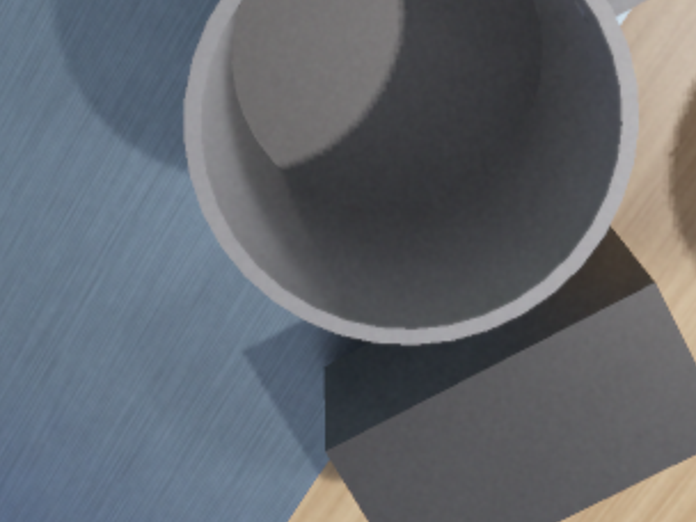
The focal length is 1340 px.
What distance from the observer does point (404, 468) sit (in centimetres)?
30.1

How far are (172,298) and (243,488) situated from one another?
0.186 ft

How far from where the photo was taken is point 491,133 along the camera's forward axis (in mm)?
329

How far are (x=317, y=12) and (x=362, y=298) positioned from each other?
8.8 centimetres

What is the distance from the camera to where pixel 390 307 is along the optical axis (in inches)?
10.23

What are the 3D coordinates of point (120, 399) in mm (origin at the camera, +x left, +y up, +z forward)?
(60, -37, 351)

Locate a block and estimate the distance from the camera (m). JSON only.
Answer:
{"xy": [518, 420], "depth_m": 0.298}

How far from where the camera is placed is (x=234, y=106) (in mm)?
313

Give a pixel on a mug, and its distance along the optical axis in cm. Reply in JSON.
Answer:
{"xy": [429, 101], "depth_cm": 32.7}

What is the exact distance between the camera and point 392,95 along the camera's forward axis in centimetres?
32.6

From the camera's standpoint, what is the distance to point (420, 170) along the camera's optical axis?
0.33 metres

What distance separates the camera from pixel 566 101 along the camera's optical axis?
29.0 cm

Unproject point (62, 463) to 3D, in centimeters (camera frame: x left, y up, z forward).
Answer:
(7.6, -5.4, 35.6)

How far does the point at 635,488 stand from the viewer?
0.36 meters
